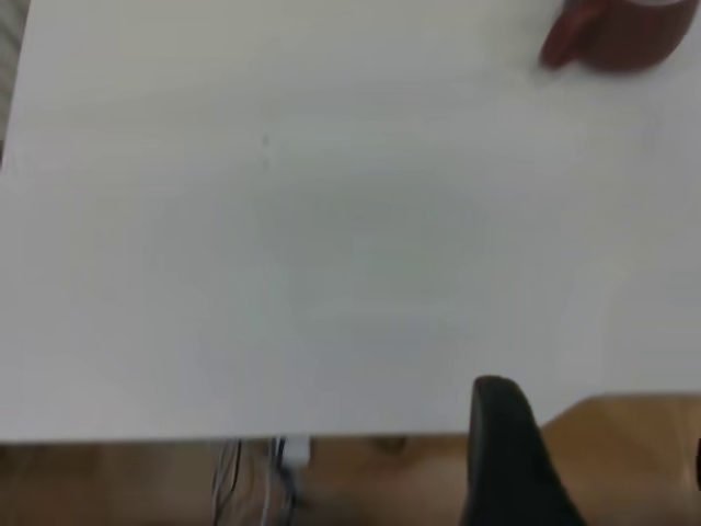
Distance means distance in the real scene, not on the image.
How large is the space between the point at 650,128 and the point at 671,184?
47 mm

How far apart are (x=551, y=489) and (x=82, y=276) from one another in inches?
19.27

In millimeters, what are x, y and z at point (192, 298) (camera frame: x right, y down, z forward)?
(-124, 21, 503)

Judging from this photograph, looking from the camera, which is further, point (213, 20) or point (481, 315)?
point (213, 20)

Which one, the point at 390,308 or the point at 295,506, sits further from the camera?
the point at 295,506

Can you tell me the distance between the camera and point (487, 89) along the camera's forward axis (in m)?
0.53

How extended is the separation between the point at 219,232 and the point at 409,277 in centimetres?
15.0

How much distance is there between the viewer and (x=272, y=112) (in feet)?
1.78

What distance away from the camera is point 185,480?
1243 mm

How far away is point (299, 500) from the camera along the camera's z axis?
1.20m

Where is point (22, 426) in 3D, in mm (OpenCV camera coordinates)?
(-241, 112, 487)

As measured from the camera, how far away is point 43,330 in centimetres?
50.6

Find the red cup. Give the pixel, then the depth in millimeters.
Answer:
(616, 33), 478 millimeters

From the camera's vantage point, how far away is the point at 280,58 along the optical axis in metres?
0.56

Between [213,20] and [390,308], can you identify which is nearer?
[390,308]

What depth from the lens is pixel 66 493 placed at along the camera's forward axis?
1267 millimetres

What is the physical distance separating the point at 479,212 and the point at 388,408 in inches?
6.30

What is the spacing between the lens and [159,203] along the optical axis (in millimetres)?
528
